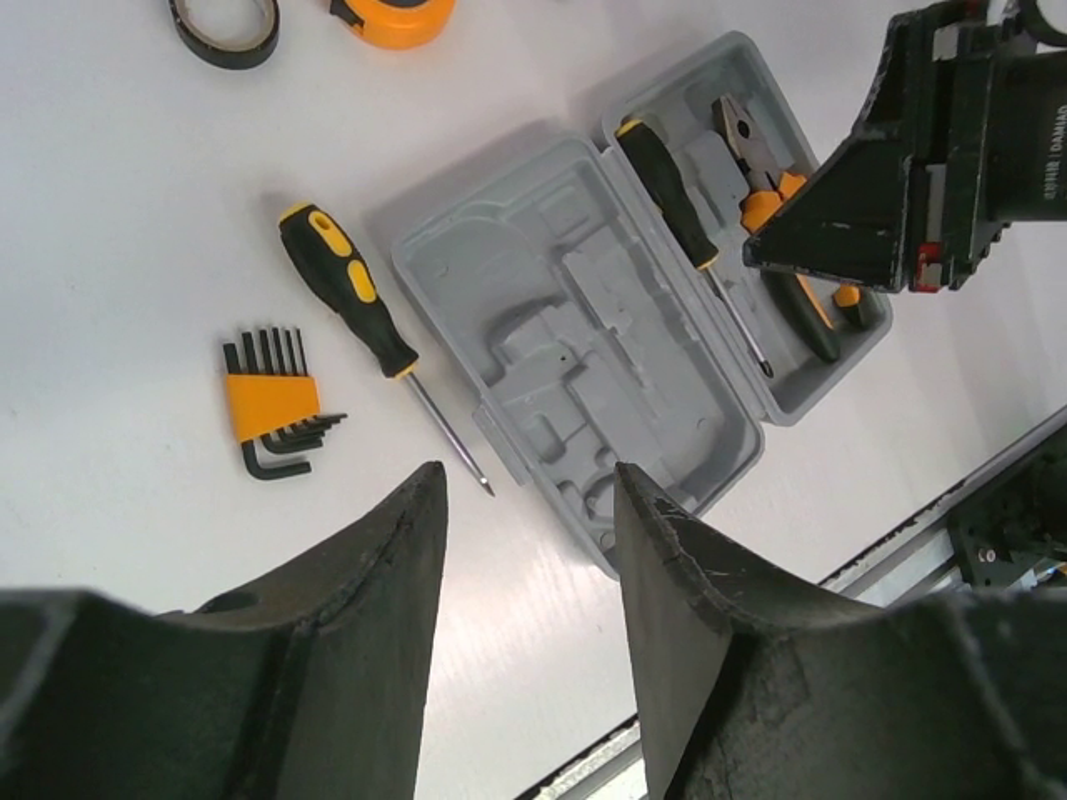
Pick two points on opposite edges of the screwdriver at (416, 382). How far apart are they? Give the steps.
Actual span ≈ 15.5 cm
Edges: (290, 209), (493, 488)
Apparent span = √((493 − 290)² + (488 − 209)²) = 345 px
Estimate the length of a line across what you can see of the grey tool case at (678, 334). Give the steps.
Actual span ≈ 20.1 cm
Edges: (556, 140), (756, 458)
Apparent span = √((756 − 556)² + (458 − 140)²) = 376 px
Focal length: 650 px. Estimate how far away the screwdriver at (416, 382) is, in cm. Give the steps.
Distance = focal length × actual span ÷ apparent span = 650 × 15.5 ÷ 345 = 29.2 cm
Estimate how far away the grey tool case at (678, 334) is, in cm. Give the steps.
Distance = focal length × actual span ÷ apparent span = 650 × 20.1 ÷ 376 = 34.7 cm
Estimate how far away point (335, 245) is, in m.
0.271
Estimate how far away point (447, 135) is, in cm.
31.6
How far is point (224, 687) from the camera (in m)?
0.050
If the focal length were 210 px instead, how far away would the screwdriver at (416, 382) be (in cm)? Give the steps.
Distance = focal length × actual span ÷ apparent span = 210 × 15.5 ÷ 345 = 9.4 cm
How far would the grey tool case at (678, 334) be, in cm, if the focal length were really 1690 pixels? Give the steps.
Distance = focal length × actual span ÷ apparent span = 1690 × 20.1 ÷ 376 = 90.3 cm
